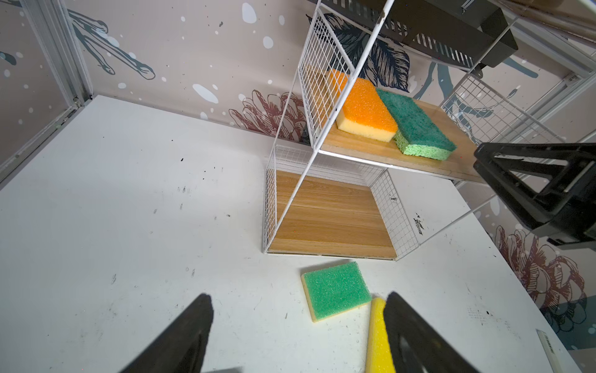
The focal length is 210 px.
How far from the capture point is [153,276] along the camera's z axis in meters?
0.31

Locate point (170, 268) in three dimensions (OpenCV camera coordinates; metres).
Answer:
(-0.193, 0.123, 0.320)

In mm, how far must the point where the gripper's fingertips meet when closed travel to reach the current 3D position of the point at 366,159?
183

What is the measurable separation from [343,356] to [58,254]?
432 mm

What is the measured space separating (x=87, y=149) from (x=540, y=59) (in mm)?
1055

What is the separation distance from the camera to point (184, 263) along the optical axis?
1.084ft

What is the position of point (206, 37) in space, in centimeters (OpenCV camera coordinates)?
(-19.8, -29.4, 45.7)

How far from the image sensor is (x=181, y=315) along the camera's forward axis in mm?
78

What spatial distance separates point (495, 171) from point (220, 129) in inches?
21.02

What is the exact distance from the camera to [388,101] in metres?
0.29

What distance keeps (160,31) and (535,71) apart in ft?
3.09

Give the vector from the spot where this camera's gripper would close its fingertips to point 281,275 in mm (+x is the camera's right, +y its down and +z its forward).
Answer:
(-26, 103, 274)

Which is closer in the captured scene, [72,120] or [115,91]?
[72,120]

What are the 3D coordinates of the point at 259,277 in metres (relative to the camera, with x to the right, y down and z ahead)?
(-0.064, 0.151, 0.354)

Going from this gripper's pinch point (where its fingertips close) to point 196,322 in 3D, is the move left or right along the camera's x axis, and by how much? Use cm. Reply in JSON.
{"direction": "left", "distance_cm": 3.8}

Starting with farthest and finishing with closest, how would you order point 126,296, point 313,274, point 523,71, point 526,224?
point 523,71 > point 313,274 > point 126,296 > point 526,224

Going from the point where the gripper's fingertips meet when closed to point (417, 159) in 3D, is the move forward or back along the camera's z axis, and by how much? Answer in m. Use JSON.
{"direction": "forward", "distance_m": 0.164}

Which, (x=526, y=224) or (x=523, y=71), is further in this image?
(x=523, y=71)

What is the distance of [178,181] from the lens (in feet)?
1.36

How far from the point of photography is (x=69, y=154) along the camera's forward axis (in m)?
0.38

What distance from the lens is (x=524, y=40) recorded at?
1.557ft

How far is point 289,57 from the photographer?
503mm

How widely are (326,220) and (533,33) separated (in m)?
0.60

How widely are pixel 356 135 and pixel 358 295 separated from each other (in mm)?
276

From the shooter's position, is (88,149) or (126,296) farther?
(88,149)

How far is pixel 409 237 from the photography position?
53.7 centimetres

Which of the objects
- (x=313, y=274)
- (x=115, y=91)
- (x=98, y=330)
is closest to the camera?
(x=98, y=330)
